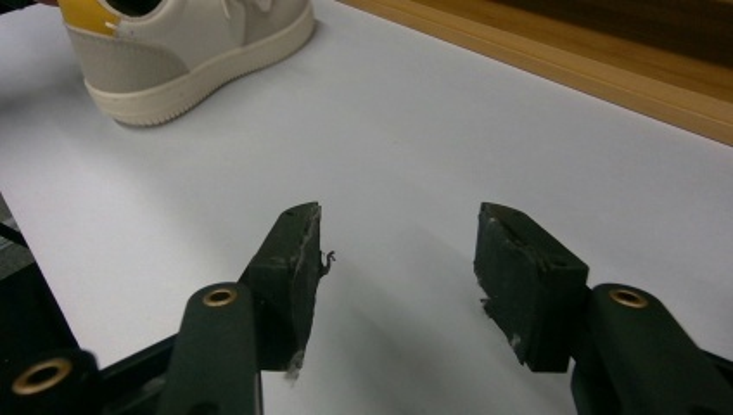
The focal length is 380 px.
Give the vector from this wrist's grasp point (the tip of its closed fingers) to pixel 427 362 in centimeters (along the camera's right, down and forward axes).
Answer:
(1.3, 4.8, 1.8)

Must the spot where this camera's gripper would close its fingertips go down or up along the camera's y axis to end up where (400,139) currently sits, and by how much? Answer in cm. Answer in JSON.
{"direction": "up", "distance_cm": 4.4}

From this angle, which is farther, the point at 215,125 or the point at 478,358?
the point at 215,125

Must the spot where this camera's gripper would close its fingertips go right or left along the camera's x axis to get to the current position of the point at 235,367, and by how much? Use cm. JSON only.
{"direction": "left", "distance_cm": 2.7}

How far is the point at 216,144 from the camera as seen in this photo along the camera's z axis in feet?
0.70

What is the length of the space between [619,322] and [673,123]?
191mm

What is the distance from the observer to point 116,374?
6.0 centimetres

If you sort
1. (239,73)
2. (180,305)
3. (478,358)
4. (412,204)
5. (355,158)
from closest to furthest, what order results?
1. (478,358)
2. (180,305)
3. (412,204)
4. (355,158)
5. (239,73)

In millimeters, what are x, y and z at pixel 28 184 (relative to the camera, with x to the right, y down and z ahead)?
(-184, -13, 204)

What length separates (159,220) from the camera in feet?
0.59

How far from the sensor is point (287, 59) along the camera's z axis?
26.7 cm

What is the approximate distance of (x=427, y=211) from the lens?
0.17 meters

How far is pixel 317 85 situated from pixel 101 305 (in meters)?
0.17

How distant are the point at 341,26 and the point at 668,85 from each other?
0.713 feet

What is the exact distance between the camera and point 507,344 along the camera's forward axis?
0.434 feet

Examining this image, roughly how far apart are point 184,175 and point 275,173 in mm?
50

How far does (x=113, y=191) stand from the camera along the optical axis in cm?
19.6

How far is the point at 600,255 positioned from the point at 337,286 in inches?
4.24

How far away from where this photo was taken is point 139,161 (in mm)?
209

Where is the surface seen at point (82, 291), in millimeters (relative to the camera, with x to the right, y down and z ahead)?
(-121, 36, 159)

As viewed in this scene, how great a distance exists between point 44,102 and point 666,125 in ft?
1.26

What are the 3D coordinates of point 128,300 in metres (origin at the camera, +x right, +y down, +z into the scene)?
(-0.098, 0.038, 0.155)

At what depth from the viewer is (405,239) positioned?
164 mm

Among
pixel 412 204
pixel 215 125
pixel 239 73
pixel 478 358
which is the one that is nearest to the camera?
pixel 478 358

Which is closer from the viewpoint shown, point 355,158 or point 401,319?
point 401,319

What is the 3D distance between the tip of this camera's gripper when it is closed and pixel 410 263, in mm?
48
